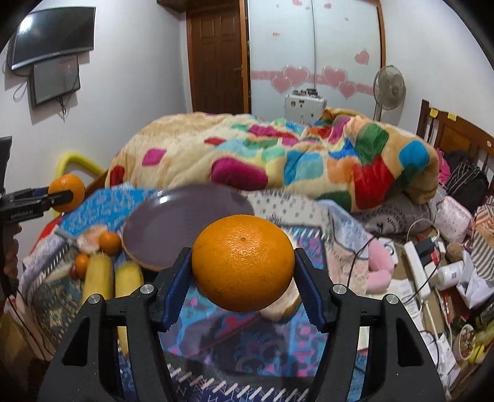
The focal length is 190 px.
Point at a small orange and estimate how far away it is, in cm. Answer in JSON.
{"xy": [242, 256], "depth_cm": 9.3}
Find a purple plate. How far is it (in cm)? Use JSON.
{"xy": [167, 222], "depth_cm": 28.1}
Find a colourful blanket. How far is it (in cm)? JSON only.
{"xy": [354, 161], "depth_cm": 50.4}
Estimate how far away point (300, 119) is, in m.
1.516
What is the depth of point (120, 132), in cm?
140.0
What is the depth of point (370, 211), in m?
0.464
